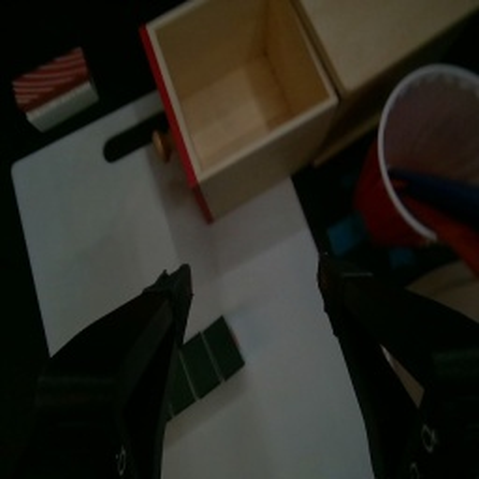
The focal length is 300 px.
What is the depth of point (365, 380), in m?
0.108
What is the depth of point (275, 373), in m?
0.274
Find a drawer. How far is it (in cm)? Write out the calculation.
Position in the image: (261, 159)
Endpoints: (171, 124), (319, 58)
Size in the image = √((319 − 171)² + (124 − 58)²) = 162 px
Actual size ≈ 12.5 cm
Depth = focal length × actual size ÷ size in the image = 300 × 12.5 ÷ 162 = 23.1 cm
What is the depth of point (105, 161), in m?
0.317
